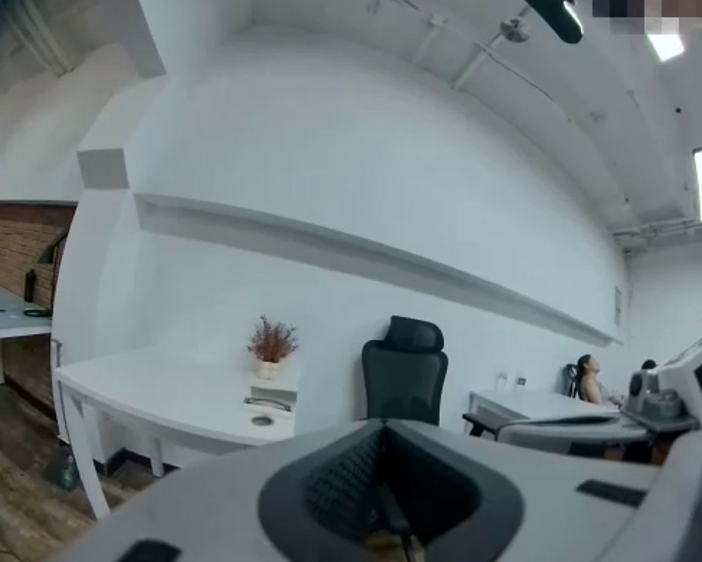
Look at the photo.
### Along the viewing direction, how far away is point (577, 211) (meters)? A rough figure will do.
1.59 meters

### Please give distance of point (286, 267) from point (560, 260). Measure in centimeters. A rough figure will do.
211 centimeters

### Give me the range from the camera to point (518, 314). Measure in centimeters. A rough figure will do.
136 centimeters

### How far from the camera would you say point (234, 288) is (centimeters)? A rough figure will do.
103 centimeters

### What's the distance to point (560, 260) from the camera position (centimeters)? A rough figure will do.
137 centimeters

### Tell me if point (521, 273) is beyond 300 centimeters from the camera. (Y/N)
N

